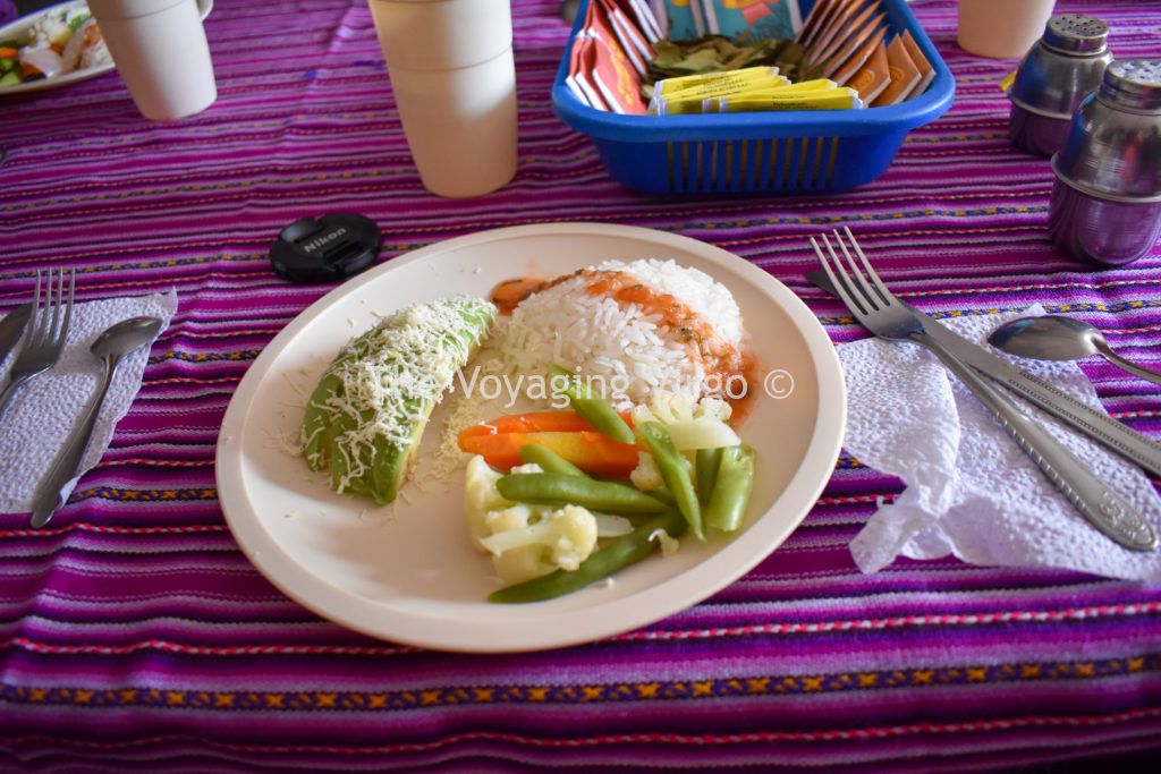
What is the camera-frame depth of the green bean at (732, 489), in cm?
28.5
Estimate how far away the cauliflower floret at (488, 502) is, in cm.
29.0
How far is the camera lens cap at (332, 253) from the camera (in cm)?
44.7
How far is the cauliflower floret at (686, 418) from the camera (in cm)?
30.9
